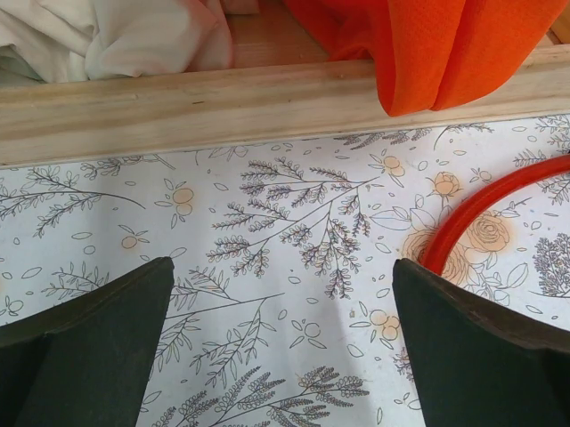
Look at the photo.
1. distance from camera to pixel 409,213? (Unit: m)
From the lens, pixel 409,213 is about 0.240 m away.
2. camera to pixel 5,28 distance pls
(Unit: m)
In camera coordinates, pixel 5,28 has a depth of 0.211 m.
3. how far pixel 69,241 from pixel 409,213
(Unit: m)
From pixel 69,241 to pixel 409,213 it is 0.206 m.
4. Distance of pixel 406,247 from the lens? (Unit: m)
The depth of pixel 406,247 is 0.228 m.
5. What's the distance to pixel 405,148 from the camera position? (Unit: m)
The distance between the lens and pixel 405,148 is 0.266 m.
